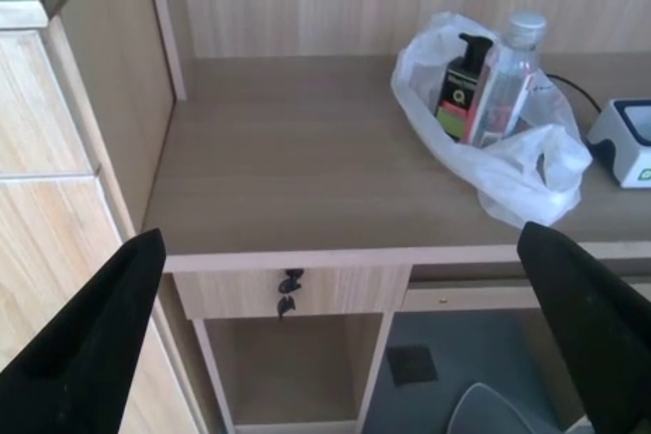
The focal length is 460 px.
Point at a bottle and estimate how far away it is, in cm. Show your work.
Pixel: (513, 61)
Opposite edges: (483, 72), (528, 87)
Span in pixels = sqrt((528 - 483)**2 + (87 - 72)**2) = 47 px
Physical span ~ 5.2 cm
Distance from the camera = focal length * physical span / span in pixels = 460 * 5.2 / 47 = 50.9 cm
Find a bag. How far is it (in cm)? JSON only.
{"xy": [523, 197], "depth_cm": 52.2}
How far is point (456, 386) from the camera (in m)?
1.11
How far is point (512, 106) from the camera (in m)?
0.53
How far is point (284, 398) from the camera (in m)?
0.99
